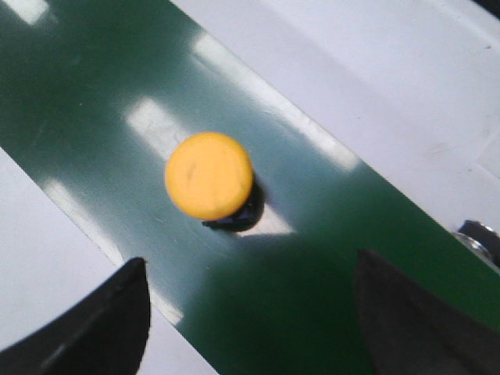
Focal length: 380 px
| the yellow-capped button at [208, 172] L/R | Left. |
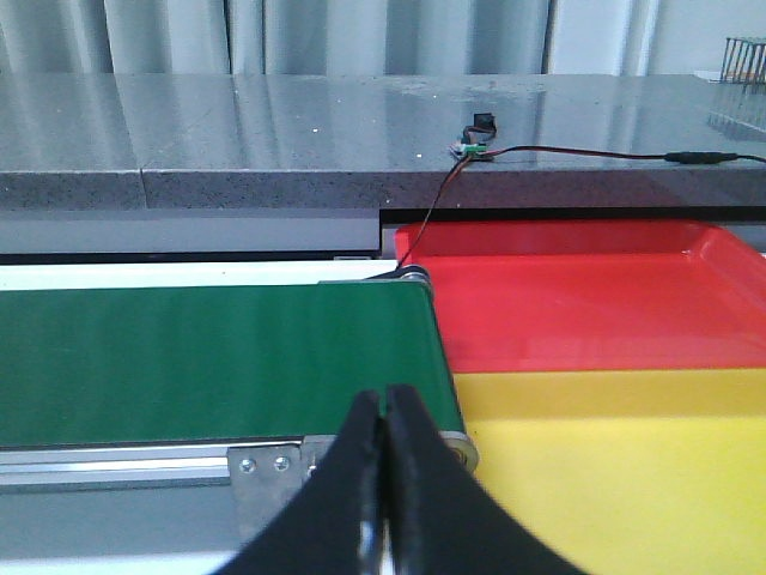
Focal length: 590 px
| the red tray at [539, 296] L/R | Right. |
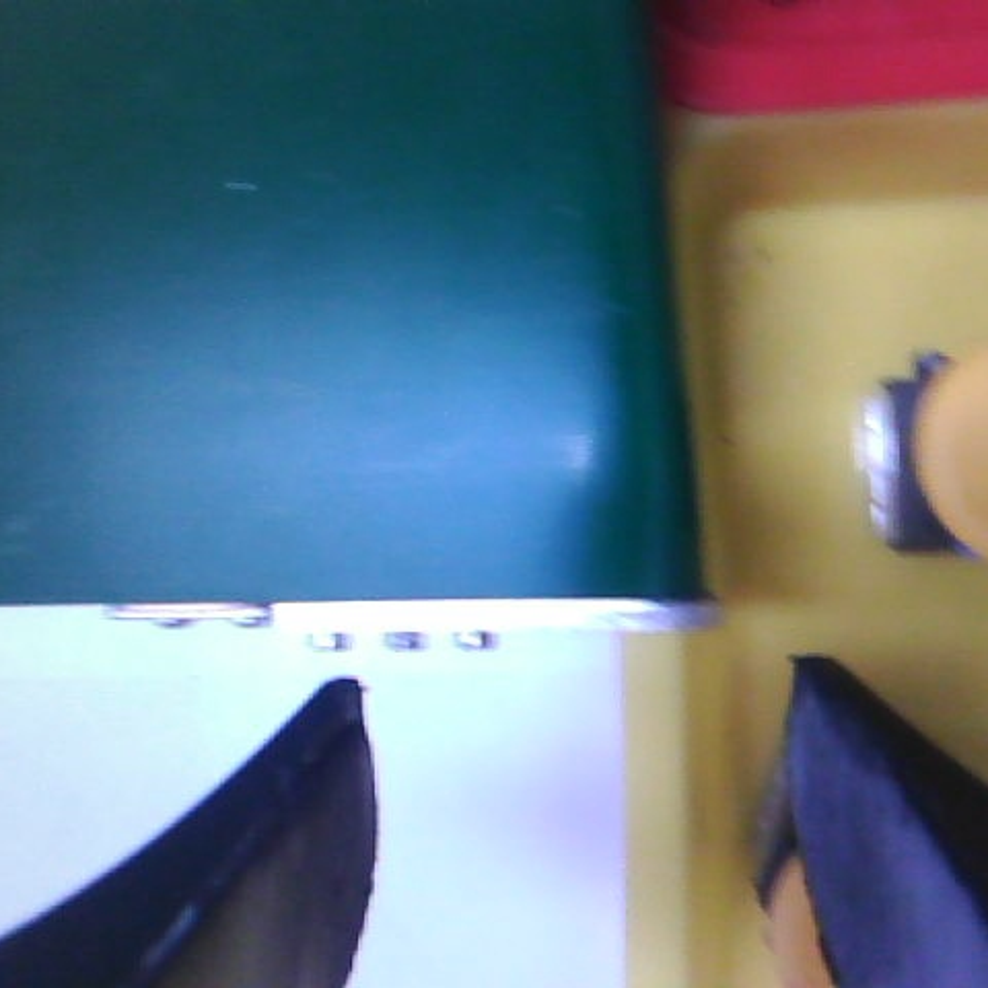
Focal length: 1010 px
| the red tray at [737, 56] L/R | Right. |
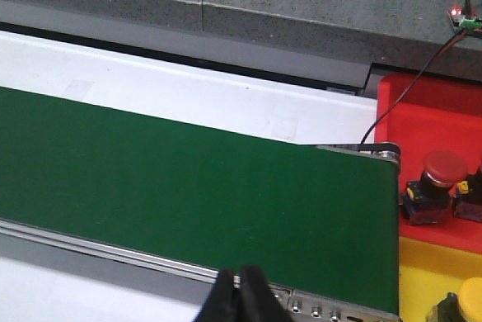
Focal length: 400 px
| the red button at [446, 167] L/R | Right. |
